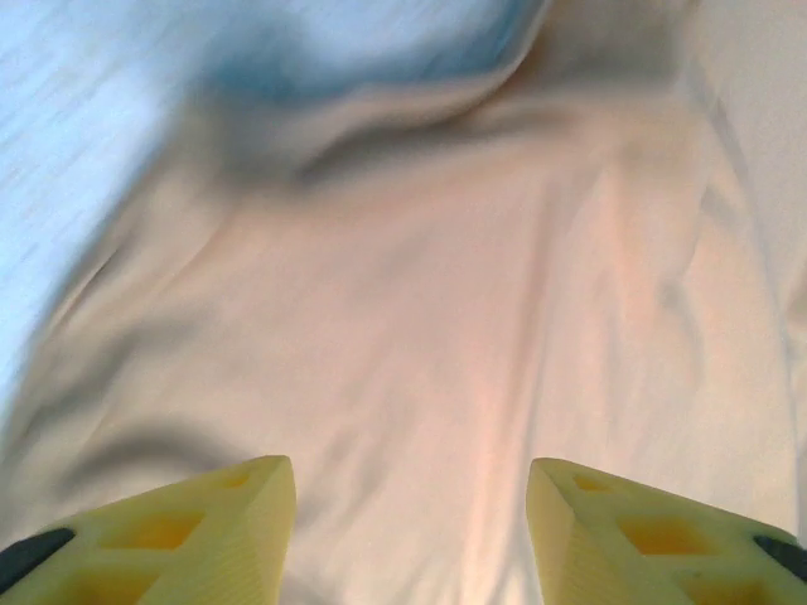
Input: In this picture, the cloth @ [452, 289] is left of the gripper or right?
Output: Right
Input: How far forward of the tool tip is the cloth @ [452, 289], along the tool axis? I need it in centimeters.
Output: 8.4cm
